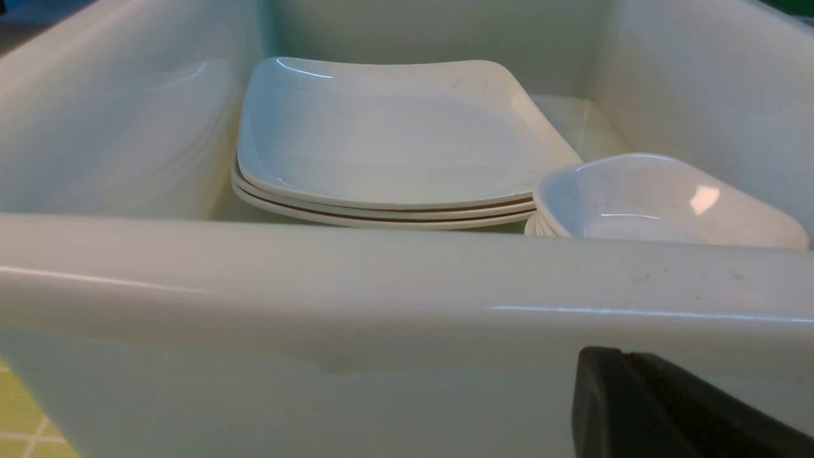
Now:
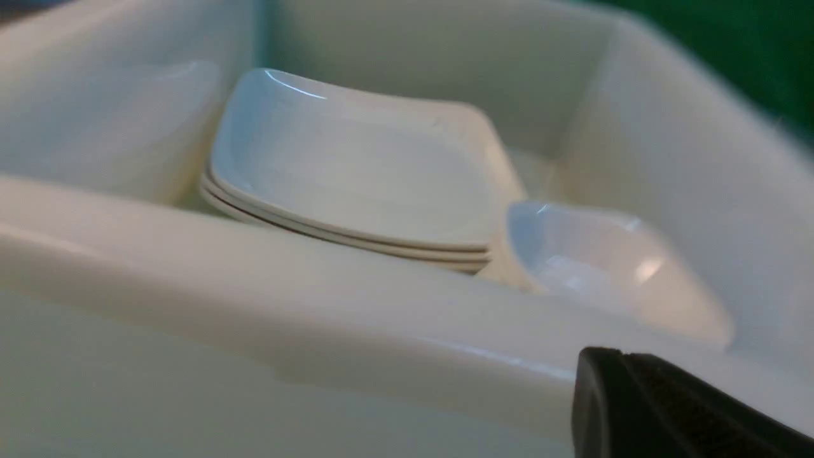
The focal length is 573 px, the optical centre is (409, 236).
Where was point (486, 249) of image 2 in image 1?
[529, 203]
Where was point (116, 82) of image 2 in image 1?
[128, 94]
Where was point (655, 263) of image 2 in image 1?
[712, 192]
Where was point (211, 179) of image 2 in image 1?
[242, 177]
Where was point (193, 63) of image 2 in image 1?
[203, 64]
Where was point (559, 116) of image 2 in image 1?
[585, 53]
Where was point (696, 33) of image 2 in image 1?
out of view
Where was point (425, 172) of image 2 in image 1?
[454, 135]
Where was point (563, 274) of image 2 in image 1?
[615, 215]
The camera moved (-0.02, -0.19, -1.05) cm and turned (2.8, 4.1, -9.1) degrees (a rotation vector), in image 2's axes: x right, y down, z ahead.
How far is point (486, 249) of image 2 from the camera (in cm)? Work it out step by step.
Same point in image 1: (529, 203)
Lens distortion: small
With the camera's turn undone = (529, 203) rotated by (-2.8, -4.1, 9.1) degrees = (488, 247)
Disparity in x = 488 - 486 = 2 px, too small to triangulate
Depth by eye ≈ 37.1 cm
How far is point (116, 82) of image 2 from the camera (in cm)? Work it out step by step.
Same point in image 1: (128, 94)
Lens distortion: small
With the camera's turn undone = (128, 94) rotated by (-2.8, -4.1, 9.1) degrees = (104, 72)
Disparity in x = 104 - 116 = -12 px
Pixels from centre = 104 - 409 = -305 px
Depth = (focal length × move right - pixels from centre × move ahead) / disparity = (573 × (-0.02) - (-305) × (-1.05)) / (-12) = (-11.46 - 320.25) / (-12) = -331.71 / (-12) = 27.6 cm
